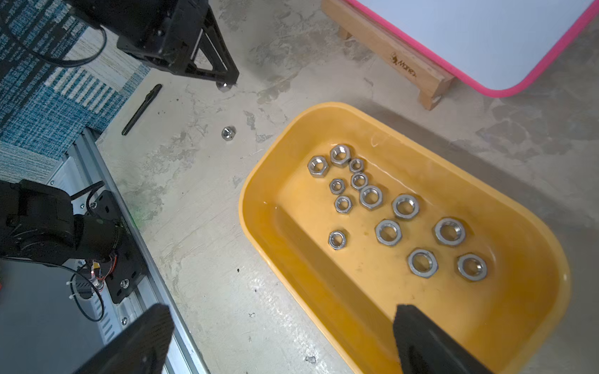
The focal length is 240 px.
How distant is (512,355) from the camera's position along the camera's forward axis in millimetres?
163

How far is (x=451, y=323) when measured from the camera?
226 mm

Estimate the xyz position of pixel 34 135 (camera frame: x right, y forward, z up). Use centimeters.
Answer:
(-59.6, 49.1, 10.8)

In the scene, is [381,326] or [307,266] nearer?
[381,326]

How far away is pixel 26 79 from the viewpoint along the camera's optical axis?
1.429 feet

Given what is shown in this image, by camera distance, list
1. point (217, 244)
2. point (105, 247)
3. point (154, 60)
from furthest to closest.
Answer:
point (105, 247)
point (217, 244)
point (154, 60)

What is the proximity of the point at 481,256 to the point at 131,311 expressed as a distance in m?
0.452

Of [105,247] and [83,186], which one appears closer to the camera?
[105,247]

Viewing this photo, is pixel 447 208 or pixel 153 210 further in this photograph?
pixel 153 210

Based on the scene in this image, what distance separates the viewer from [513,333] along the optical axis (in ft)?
0.577

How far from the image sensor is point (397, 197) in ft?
0.860

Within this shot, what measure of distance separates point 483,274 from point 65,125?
31.47 inches

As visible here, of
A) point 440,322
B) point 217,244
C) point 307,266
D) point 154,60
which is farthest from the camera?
point 217,244

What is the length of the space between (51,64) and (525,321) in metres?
0.782

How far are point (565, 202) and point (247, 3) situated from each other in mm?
544

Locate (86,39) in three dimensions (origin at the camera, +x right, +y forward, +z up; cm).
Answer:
(-44.6, 46.3, 28.8)

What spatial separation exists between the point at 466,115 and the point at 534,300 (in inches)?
6.92

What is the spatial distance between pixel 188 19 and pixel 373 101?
0.227 metres

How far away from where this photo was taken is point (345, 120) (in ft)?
0.873

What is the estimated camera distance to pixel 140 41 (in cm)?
18.3

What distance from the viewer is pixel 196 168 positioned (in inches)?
15.27

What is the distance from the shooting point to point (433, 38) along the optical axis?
0.789ft

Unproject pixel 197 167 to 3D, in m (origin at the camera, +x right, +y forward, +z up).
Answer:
(-0.172, 0.388, 0.031)
